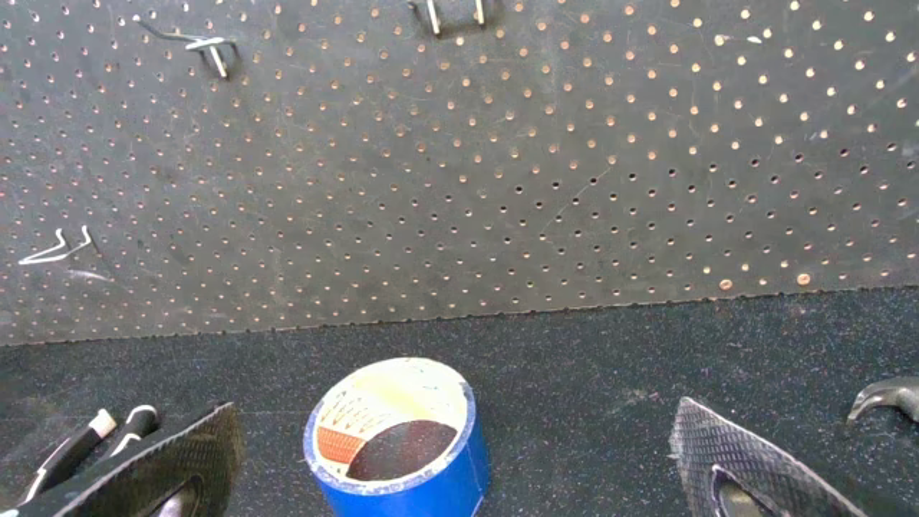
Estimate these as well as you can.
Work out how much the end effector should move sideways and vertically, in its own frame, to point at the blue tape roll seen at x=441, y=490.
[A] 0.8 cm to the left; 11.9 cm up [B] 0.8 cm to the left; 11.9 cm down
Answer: [B] 0.8 cm to the left; 11.9 cm down
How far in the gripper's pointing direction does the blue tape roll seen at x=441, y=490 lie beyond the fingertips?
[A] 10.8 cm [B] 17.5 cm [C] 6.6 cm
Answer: [C] 6.6 cm
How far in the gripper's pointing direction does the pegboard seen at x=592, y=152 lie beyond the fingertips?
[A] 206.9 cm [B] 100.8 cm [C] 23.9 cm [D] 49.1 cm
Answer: [C] 23.9 cm
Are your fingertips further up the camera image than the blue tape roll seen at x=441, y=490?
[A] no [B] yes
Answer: [B] yes
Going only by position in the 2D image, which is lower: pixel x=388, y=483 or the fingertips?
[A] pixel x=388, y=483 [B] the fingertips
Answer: [A] pixel x=388, y=483
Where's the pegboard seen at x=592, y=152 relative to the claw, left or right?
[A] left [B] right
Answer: [B] right
